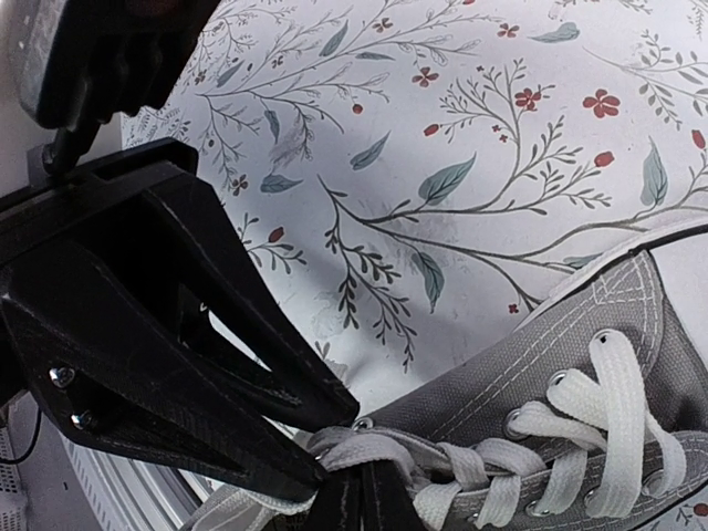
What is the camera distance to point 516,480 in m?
0.072

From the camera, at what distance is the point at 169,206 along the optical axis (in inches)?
3.45

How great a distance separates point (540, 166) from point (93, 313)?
16.2 centimetres

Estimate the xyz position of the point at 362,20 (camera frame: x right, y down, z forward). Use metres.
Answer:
(0.004, -0.165, 0.220)

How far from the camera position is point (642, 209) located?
119 mm

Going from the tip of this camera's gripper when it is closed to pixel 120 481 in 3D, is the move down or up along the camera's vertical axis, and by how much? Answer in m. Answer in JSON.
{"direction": "down", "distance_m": 0.130}

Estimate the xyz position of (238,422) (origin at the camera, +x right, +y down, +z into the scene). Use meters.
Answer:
(-0.023, 0.031, 0.067)

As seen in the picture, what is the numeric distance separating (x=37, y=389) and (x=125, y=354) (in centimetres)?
3.8

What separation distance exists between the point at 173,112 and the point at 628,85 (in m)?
0.362

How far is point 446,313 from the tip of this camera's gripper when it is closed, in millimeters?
74

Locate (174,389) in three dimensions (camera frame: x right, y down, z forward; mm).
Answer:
(-34, 24, 63)

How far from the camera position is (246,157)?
237mm

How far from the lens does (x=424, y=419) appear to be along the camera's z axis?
102 millimetres

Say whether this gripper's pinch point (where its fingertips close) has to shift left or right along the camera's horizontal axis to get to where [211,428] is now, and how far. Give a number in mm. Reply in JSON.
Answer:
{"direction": "left", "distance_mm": 29}

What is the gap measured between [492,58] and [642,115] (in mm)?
81

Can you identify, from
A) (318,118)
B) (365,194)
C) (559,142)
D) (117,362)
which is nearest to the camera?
(117,362)

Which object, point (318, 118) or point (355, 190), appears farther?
point (318, 118)

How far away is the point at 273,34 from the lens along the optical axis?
266mm

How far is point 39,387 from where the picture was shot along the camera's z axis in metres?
0.065

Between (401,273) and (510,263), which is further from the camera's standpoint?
(401,273)

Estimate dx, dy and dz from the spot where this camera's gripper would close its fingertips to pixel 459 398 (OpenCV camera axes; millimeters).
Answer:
(28, -14, 6)

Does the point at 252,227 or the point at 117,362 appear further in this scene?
the point at 252,227

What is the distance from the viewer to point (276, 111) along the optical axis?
0.235 metres

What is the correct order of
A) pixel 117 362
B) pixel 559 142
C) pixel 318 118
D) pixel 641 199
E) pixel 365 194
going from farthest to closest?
pixel 318 118 → pixel 365 194 → pixel 559 142 → pixel 641 199 → pixel 117 362

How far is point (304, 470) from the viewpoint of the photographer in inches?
2.75

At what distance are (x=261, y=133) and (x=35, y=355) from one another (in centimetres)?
20.6

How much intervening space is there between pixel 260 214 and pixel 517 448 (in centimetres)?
18.3
